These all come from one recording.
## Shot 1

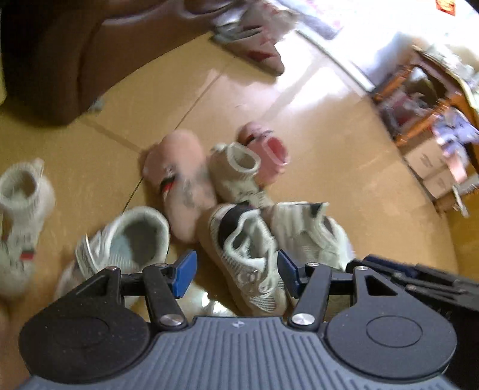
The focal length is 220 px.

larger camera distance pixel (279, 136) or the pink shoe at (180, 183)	Pixel (279, 136).
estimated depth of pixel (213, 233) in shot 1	9 in.
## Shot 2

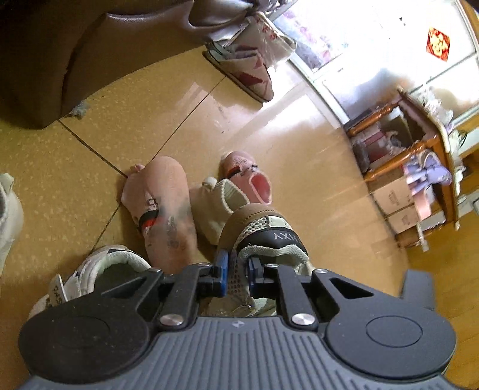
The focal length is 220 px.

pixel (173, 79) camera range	15 in.
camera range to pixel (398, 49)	52 in.
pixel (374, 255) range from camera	35 in.
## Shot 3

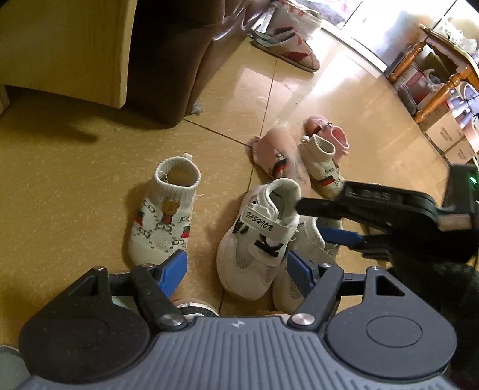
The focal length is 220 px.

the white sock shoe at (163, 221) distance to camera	9 in.
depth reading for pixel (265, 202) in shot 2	13 in.
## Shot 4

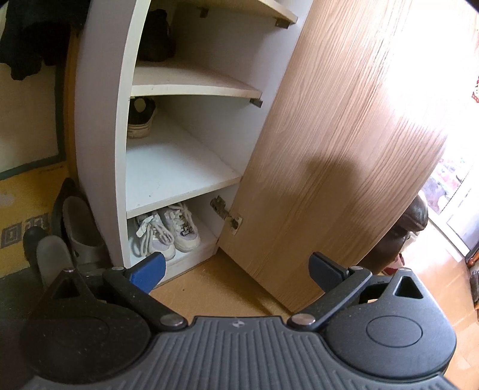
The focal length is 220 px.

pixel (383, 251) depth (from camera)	14 in.
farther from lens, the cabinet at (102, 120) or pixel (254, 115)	Pixel (254, 115).
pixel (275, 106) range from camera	15 in.
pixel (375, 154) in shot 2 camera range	63 in.
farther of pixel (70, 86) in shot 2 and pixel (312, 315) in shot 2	Pixel (70, 86) in shot 2.
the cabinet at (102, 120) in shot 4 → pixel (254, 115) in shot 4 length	11 in.
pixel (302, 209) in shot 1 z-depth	10 in.
